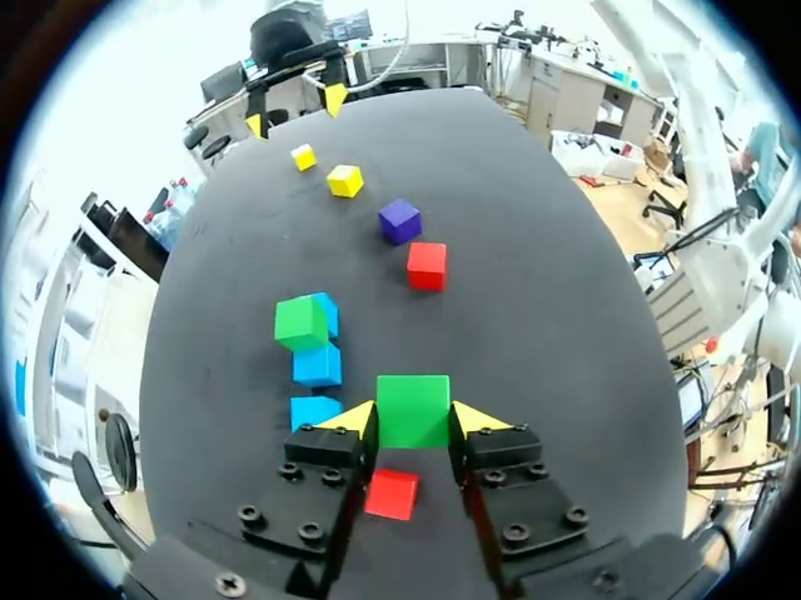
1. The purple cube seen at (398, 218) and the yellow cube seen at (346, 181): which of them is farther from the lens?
The yellow cube
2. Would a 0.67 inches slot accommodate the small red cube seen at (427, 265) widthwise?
No
